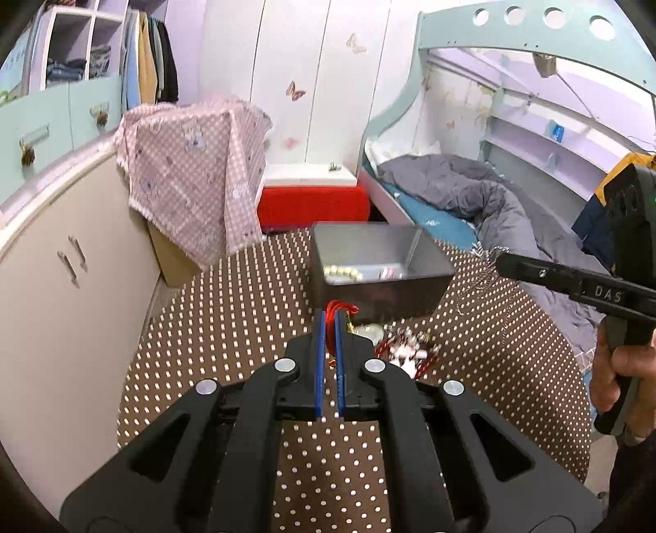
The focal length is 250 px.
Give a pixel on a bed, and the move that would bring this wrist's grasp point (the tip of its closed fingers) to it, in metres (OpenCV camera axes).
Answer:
[472,193], offset (0.696, -0.327, 0.941)

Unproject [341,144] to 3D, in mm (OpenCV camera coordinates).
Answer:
(82, -743, 1616)

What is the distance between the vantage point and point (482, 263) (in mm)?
385

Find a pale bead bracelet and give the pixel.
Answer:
(342, 270)

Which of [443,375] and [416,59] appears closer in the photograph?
[443,375]

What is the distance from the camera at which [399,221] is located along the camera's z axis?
1.25 meters

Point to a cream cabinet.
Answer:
[69,262]

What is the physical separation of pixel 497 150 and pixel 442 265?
6.979 feet

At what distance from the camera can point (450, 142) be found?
1.74 meters

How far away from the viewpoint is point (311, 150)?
63.02 inches

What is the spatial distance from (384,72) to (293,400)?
5.963 ft

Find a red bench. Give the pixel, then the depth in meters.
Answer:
[313,205], 1.463 meters

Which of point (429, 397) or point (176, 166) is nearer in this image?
point (429, 397)

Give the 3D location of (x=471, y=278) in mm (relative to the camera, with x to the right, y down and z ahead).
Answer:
(217, 38, 345)

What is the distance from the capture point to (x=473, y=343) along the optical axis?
24.8 cm

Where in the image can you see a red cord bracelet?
(344, 307)

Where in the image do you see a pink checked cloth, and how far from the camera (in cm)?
[192,180], 82.3 cm

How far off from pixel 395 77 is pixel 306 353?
1.83 meters

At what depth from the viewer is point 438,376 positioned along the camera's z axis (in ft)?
0.70

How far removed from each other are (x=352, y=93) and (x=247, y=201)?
1.10 meters

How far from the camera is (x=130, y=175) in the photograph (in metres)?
0.69

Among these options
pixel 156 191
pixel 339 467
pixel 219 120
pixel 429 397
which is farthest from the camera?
pixel 156 191

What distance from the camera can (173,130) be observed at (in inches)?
27.64
